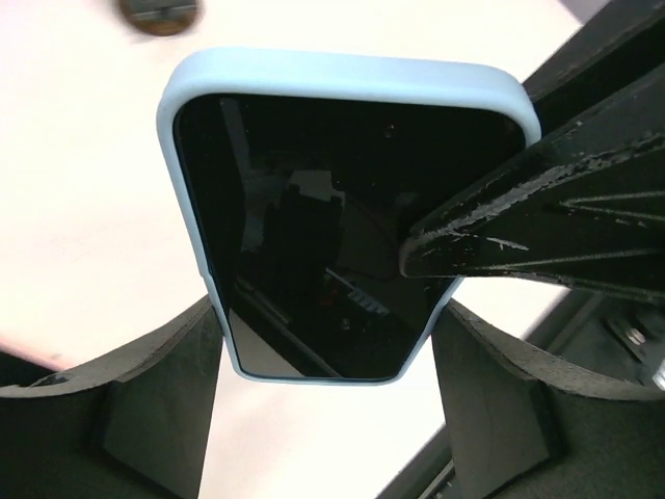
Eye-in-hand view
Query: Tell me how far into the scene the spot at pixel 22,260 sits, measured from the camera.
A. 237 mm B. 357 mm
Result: B. 357 mm
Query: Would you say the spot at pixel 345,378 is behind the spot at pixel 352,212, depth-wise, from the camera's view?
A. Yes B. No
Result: A. Yes
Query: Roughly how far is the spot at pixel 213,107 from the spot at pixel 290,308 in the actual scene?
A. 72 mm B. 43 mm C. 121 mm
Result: A. 72 mm
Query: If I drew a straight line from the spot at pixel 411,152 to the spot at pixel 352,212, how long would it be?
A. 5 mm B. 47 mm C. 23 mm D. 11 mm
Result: C. 23 mm
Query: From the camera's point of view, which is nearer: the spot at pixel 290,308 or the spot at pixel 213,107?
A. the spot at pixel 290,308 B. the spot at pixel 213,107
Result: B. the spot at pixel 213,107
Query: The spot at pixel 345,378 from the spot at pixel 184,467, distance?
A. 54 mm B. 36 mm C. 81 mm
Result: C. 81 mm
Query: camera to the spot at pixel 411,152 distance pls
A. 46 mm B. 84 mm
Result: B. 84 mm
